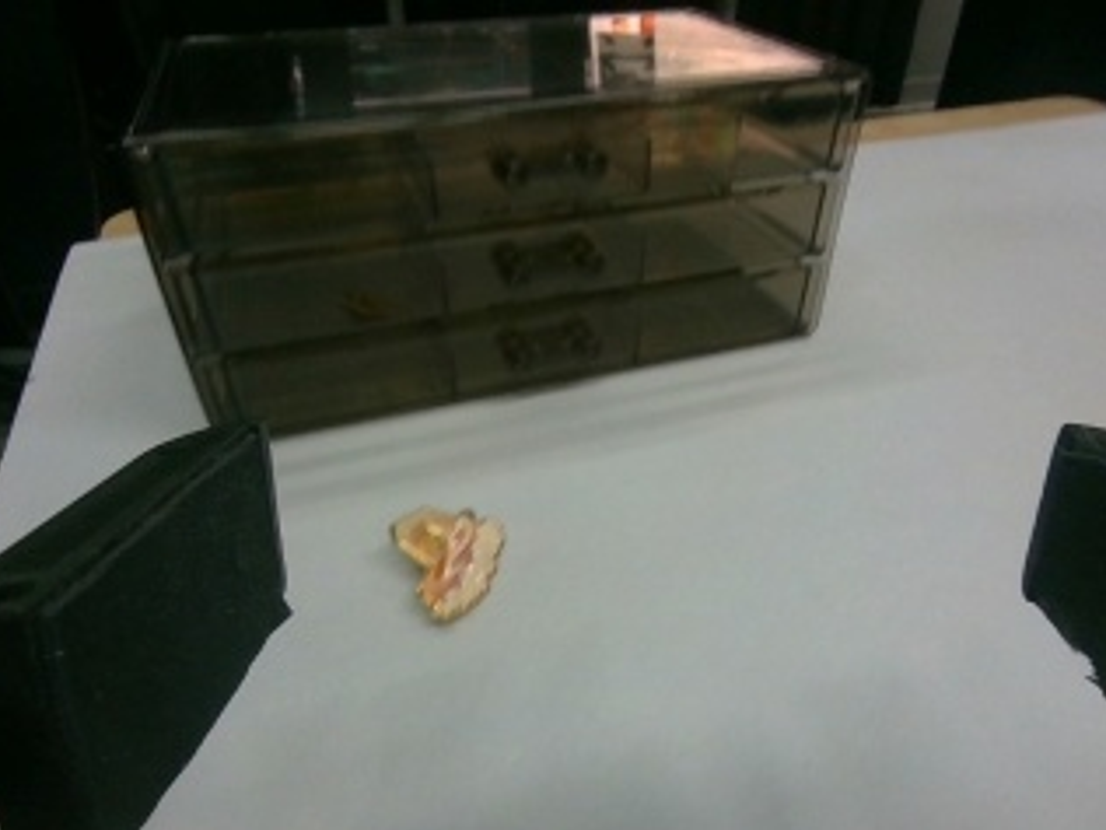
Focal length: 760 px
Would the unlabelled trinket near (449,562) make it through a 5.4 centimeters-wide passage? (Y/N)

Y

